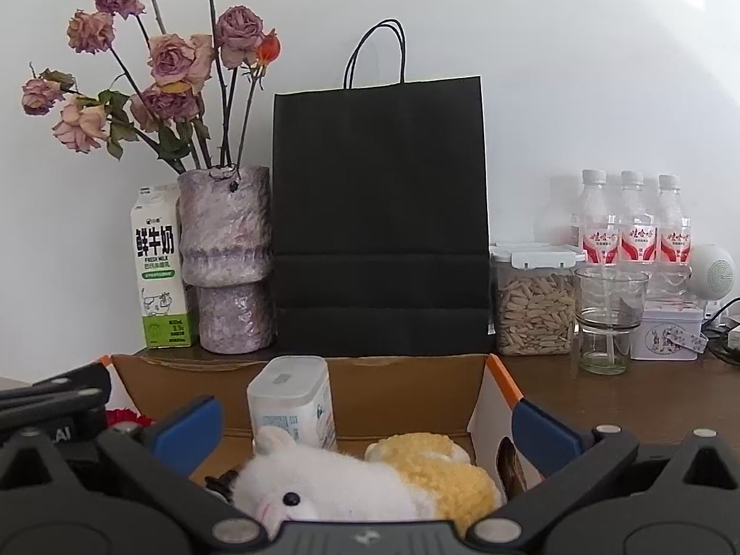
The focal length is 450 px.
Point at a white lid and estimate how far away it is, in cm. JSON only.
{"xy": [289, 382], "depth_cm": 26.7}
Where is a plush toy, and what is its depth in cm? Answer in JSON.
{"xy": [289, 479], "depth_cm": 16.8}
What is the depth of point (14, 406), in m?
0.108
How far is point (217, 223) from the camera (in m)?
0.524
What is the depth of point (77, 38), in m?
0.412
